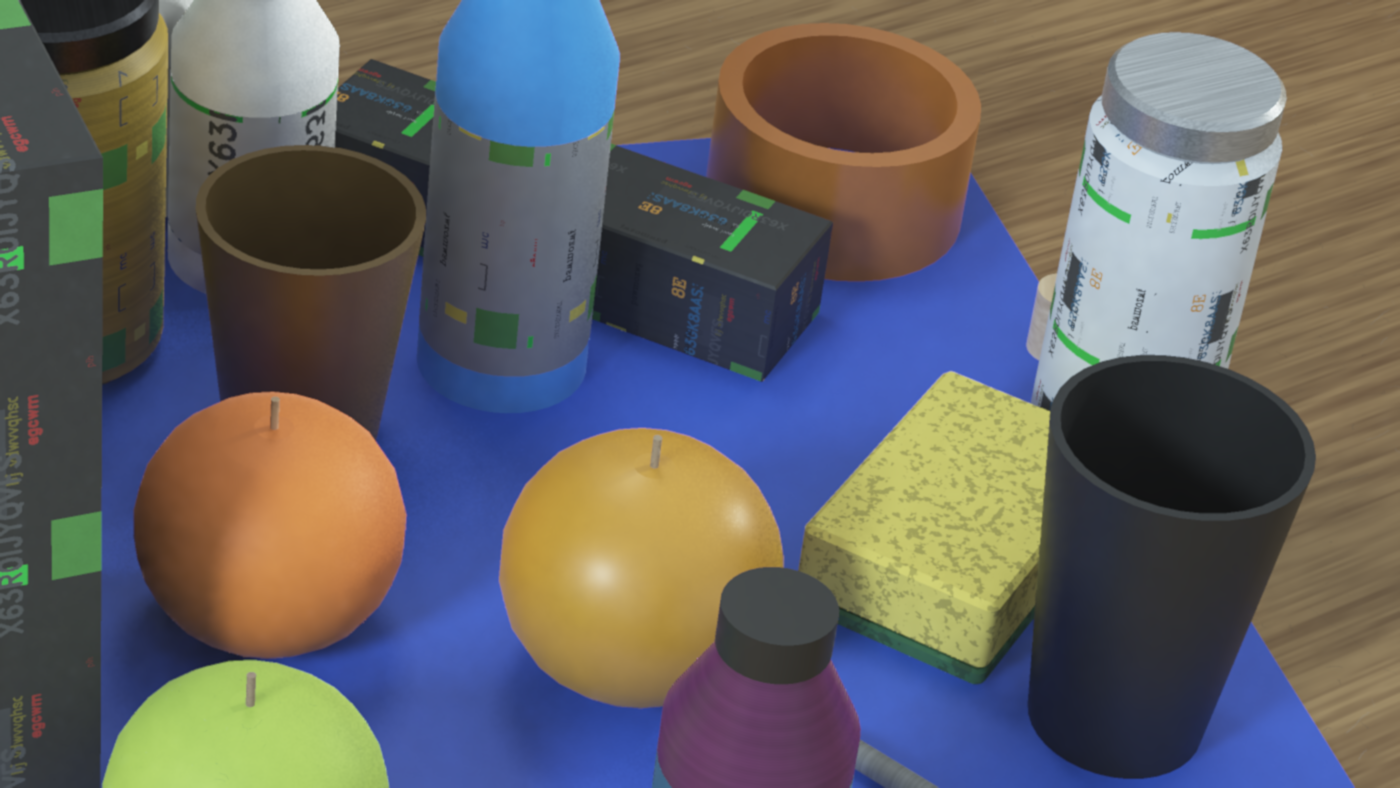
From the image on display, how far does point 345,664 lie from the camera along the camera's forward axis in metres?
1.03

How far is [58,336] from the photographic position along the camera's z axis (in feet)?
2.87

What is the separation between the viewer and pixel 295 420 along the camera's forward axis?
3.295ft

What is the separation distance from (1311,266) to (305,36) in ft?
1.24

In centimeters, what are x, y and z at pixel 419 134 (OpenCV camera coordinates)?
(-9.5, -8.8, 119.0)

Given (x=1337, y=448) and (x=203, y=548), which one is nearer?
(x=203, y=548)

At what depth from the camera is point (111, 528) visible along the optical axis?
1070 millimetres

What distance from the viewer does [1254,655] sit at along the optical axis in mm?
1079

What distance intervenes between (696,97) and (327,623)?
363mm

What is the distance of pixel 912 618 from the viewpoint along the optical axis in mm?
1052

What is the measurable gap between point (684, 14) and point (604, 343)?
22.0 cm

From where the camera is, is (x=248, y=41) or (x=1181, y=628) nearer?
(x=1181, y=628)

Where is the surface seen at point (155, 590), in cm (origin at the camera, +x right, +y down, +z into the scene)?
(-15.7, 5.7, 100.6)

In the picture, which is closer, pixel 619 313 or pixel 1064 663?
pixel 1064 663

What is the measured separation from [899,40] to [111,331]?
316 mm

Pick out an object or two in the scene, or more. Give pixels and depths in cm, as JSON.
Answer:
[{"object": "sponge", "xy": [940, 530], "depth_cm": 106.1}, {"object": "cup", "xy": [1148, 569], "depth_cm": 97.0}]

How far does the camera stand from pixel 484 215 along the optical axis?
1091 millimetres

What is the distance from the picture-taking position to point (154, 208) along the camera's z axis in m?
1.10
